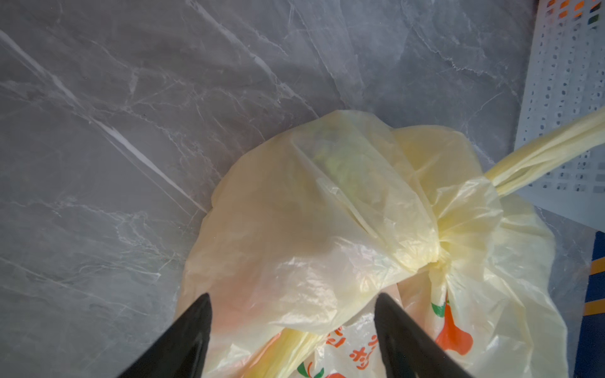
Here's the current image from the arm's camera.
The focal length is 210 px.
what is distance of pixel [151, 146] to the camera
17.9 centimeters
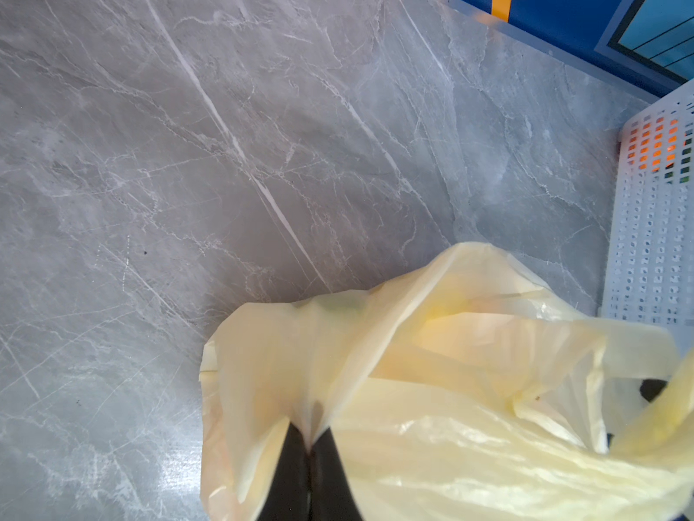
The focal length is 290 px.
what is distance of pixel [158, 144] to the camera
21.8 centimeters
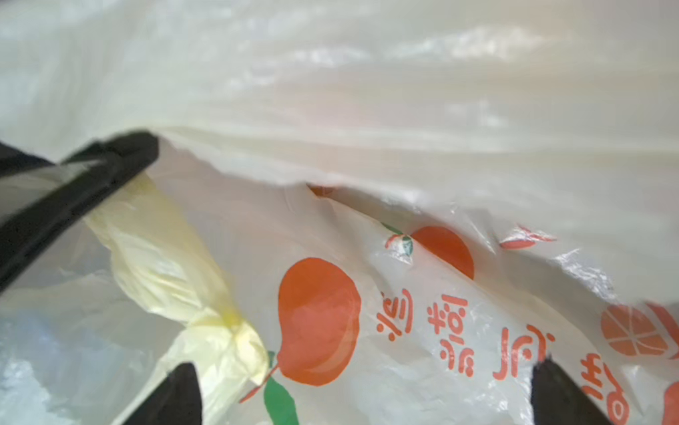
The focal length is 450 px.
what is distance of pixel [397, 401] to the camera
23.1 centimeters
